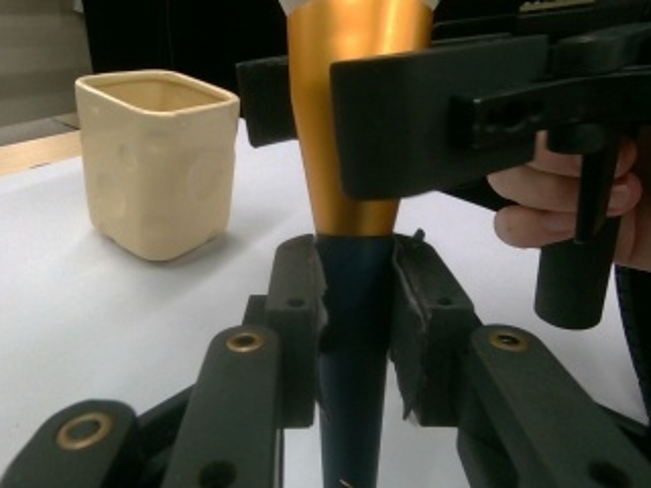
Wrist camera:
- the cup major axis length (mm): 136
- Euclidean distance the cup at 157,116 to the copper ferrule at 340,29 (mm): 200
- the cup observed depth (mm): 247
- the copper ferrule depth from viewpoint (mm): 72
